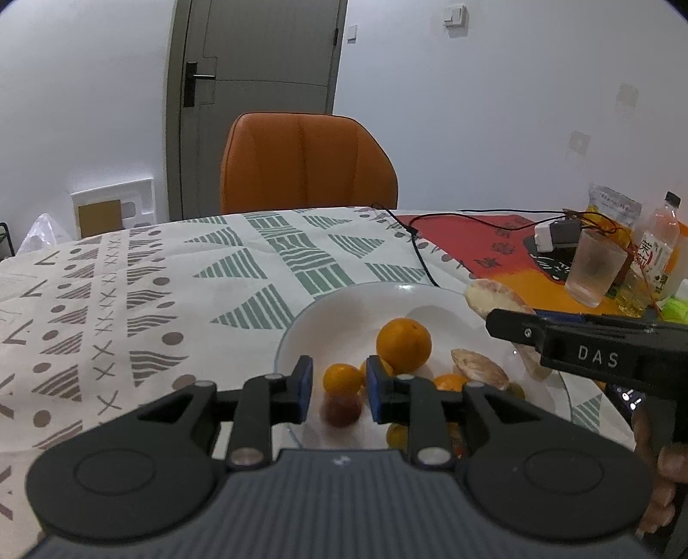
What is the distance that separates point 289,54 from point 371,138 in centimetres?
99.9

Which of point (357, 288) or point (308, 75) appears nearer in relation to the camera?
point (357, 288)

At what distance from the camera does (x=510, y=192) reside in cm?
81.2

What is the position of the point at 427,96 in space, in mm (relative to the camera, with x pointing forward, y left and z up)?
(1000, -318, 701)

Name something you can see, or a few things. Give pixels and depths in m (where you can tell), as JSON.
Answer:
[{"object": "orange chair", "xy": [308, 164], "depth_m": 0.761}, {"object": "bottle", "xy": [658, 245]}, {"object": "small dark red fruit", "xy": [342, 411], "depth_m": 0.193}, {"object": "white plate", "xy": [344, 310], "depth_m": 0.248}, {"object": "frosted glass", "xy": [596, 269]}, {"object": "black cable", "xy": [419, 254]}]

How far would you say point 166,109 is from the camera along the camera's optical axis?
1.182 m

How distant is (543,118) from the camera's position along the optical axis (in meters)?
0.642

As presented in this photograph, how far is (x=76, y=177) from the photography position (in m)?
1.090

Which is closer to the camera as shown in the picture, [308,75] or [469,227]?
[469,227]

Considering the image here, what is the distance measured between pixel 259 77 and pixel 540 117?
1299 millimetres

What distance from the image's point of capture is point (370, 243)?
17.00 inches

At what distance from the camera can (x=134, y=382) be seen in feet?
0.618

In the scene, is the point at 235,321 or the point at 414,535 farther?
the point at 235,321

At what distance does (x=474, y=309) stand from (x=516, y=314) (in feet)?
0.129

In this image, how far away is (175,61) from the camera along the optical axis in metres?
1.067

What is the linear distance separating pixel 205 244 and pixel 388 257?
0.752ft

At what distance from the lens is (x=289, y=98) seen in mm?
1447

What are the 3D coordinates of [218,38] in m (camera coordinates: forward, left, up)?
(1.099, 0.586, 1.189)
